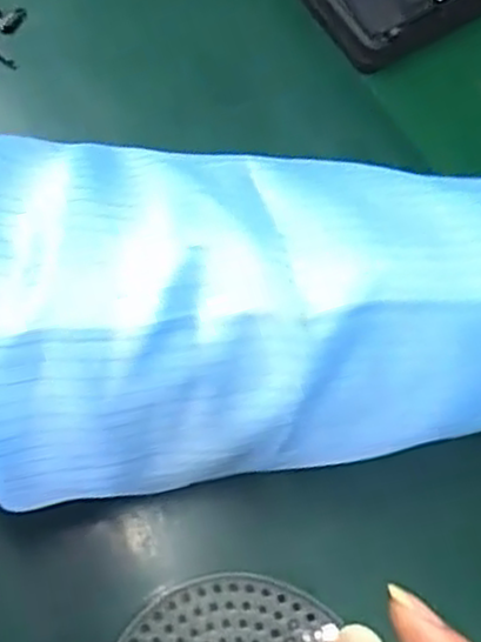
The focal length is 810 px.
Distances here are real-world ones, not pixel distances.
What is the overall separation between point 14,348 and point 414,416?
13.3 centimetres

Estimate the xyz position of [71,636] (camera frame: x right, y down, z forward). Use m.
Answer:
(-0.072, 0.130, 0.353)

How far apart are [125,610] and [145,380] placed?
0.570 ft

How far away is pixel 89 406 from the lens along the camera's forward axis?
21.8 centimetres

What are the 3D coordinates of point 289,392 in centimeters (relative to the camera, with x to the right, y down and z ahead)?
(1.3, 1.9, 24.2)

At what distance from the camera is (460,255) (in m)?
0.254

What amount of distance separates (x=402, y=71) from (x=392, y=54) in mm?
12

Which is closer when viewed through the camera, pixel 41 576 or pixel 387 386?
pixel 387 386

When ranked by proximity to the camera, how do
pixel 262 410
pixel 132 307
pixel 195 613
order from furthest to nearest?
pixel 195 613
pixel 262 410
pixel 132 307

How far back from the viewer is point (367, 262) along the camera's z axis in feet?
0.796

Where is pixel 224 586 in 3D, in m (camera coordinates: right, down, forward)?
(-0.009, 0.107, 0.356)

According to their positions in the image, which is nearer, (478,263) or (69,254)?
(69,254)

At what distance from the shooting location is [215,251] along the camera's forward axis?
231mm

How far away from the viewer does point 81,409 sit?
0.711 ft

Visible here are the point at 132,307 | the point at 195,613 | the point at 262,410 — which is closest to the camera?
the point at 132,307

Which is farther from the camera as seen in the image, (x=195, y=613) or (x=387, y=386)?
(x=195, y=613)

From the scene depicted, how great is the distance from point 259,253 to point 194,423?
0.052 m

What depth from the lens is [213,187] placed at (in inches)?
9.61

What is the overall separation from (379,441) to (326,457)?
0.059ft

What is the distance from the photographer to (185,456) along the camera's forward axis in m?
0.248

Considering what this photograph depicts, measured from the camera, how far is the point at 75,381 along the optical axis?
21.2 cm

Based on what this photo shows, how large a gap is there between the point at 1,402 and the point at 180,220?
7.2 cm

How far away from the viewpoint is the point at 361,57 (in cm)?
45.1
